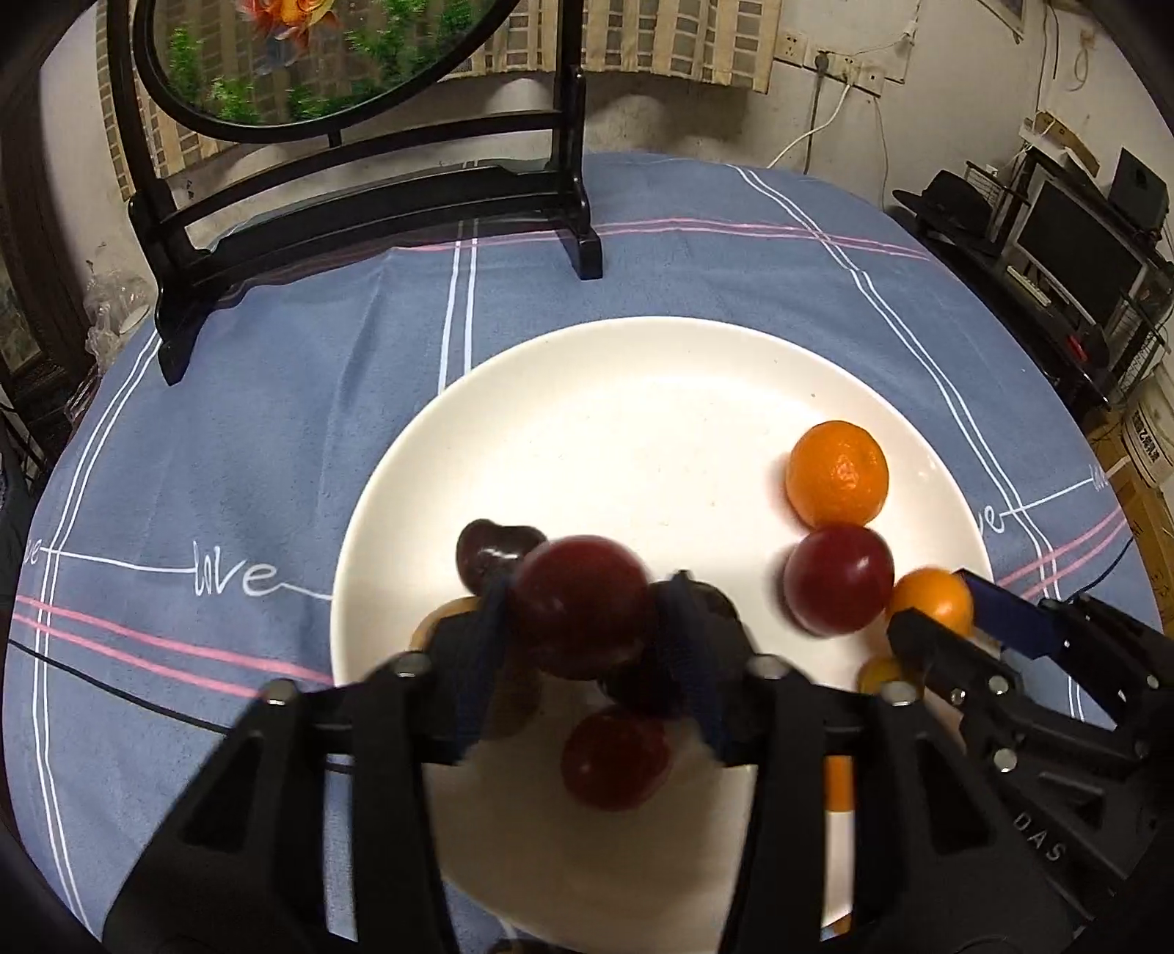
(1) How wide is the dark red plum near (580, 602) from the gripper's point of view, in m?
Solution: About 0.035 m.
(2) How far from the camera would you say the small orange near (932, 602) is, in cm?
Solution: About 11.5 cm.
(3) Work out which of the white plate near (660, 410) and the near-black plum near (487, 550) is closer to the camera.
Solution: The near-black plum.
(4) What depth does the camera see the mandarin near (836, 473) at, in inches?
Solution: About 5.9 in.
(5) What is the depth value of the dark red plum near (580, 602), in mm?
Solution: About 102 mm.
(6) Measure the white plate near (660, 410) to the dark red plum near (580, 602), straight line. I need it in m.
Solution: About 0.120 m.
